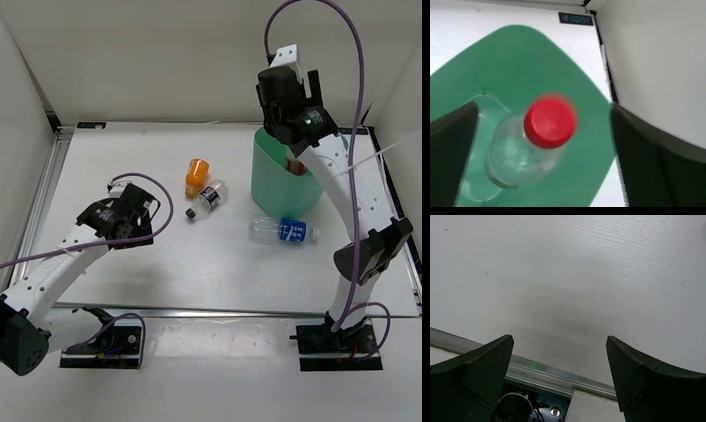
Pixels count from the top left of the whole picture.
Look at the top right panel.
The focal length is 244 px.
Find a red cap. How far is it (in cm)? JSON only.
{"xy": [541, 131], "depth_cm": 15.1}
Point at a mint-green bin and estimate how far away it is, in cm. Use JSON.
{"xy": [441, 93], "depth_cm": 26.7}
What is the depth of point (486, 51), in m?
0.291
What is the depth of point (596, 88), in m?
0.314
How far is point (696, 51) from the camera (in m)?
0.489
